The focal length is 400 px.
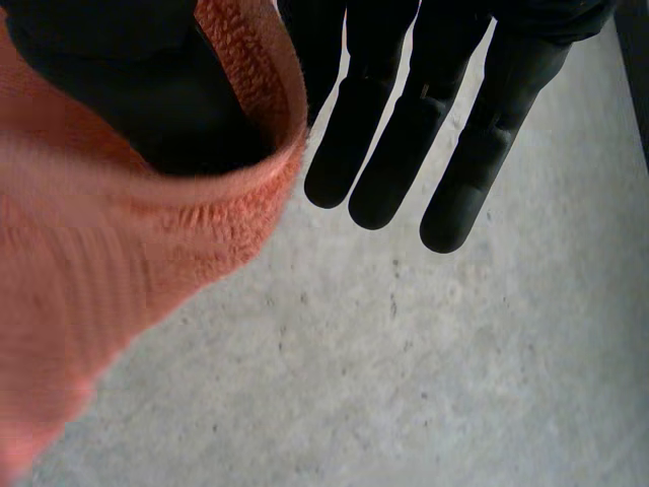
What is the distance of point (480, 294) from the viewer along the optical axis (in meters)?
0.79

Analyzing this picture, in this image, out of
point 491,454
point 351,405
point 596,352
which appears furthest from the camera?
point 596,352

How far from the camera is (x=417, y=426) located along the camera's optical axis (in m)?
0.70

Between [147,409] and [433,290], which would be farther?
[433,290]

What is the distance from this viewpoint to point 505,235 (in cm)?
82.5

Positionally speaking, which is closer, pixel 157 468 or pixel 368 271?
pixel 157 468

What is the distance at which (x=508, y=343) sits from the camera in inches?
32.07

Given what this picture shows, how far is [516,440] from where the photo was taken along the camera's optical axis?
81.3 cm

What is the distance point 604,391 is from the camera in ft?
3.09

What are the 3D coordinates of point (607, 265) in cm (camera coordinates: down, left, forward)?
(6.1, -70.2, 96.9)

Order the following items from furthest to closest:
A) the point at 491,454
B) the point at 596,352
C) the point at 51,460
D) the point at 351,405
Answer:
1. the point at 596,352
2. the point at 491,454
3. the point at 351,405
4. the point at 51,460

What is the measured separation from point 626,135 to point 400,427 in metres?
0.95

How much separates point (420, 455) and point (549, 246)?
526mm

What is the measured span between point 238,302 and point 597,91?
100.6 cm

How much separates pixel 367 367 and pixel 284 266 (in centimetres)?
22.6

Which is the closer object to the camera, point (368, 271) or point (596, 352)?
point (368, 271)

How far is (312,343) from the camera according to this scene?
2.054 feet

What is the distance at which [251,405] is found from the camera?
0.58 m

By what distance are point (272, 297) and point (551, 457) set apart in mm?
731

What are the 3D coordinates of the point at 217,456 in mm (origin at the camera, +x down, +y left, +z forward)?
(300, 144, 552)

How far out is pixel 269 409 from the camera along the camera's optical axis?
588 millimetres

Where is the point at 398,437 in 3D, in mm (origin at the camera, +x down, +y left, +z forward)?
(341, -133, 687)

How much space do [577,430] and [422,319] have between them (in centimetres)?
51.9
